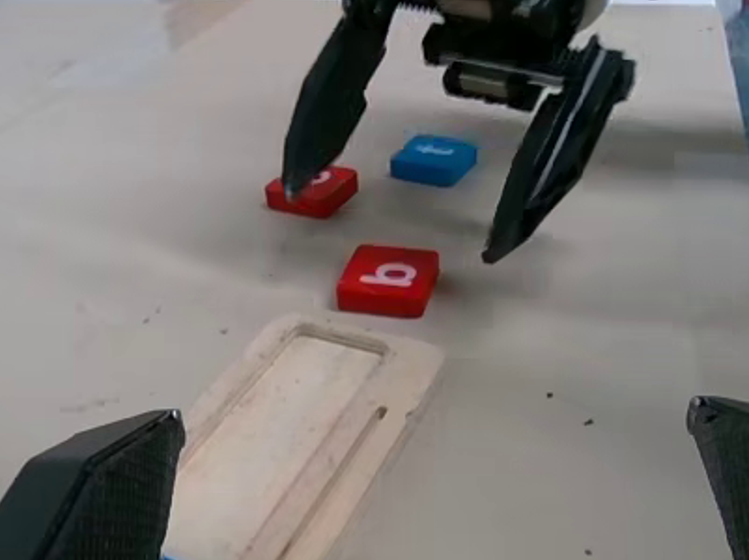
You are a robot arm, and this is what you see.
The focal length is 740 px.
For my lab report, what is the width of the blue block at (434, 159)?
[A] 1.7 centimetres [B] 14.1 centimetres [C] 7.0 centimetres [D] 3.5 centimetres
[D] 3.5 centimetres
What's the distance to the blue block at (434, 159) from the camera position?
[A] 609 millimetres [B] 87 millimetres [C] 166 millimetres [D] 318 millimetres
[D] 318 millimetres
